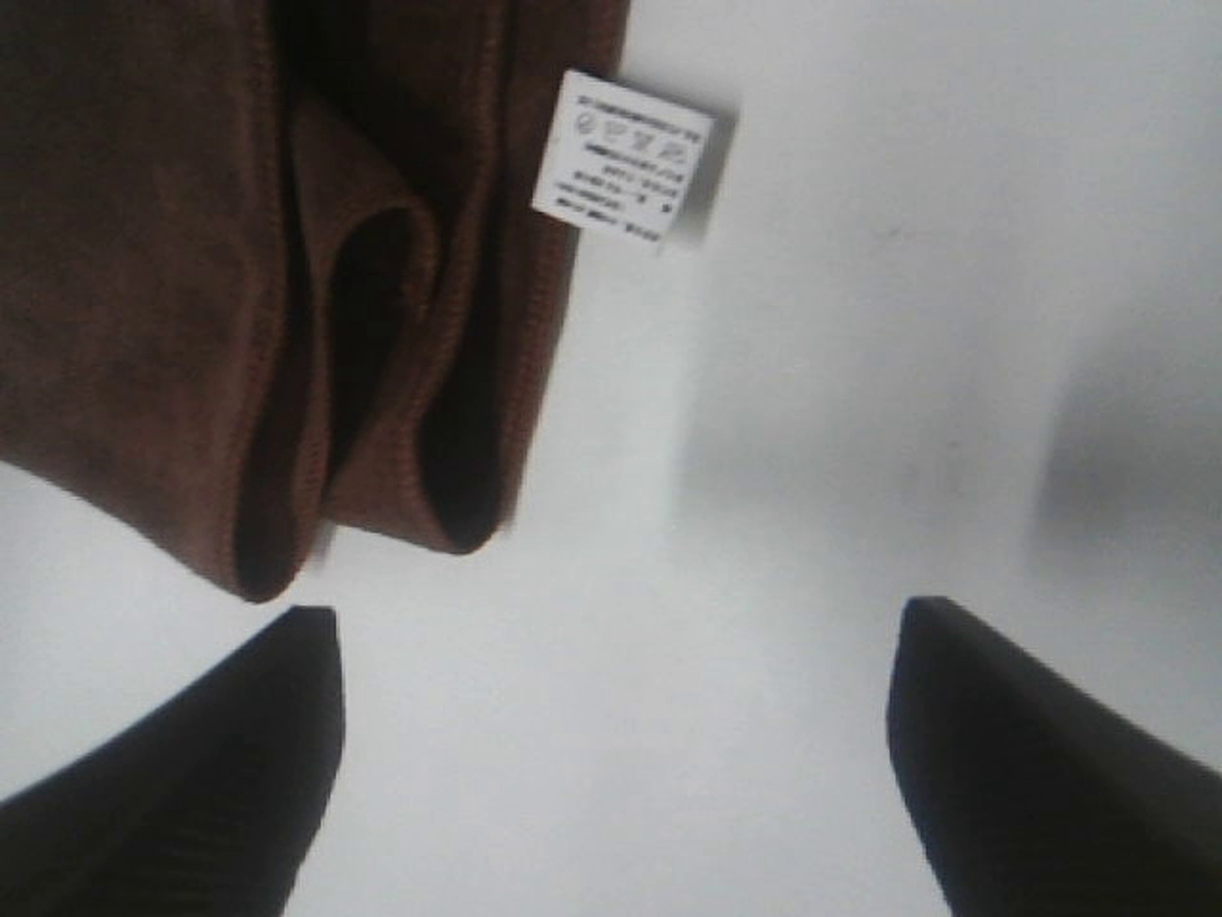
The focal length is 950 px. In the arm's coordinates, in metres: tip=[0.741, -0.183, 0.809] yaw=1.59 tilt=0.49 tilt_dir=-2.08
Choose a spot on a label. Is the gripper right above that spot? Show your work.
Label: at (625, 148)
Where the gripper would land: (756, 546)
Gap right in the image ≈ -0.024 m
Gap up in the image ≈ 0.074 m
Image right, in the arm's axes = (cos(yaw), sin(yaw)) = (cos(1.59), sin(1.59)) = (-0.019, 1.000)
Image up, in the arm's axes = (-sin(yaw), cos(yaw)) = (-1.000, -0.019)
Move = gap right * image right + gap up * image up = -0.024 * (-0.019, 1.000) + 0.074 * (-1.000, -0.019) = (-0.074, -0.025) m
Target = tip + move = (0.741, -0.183) + (-0.074, -0.025) = (0.667, -0.208) m
Length of the move = sqrt((-0.074)^2 + (-0.025)^2) = 0.078 m
Lined up (within 0.02 m)? 0.078 >= 0.02, so no
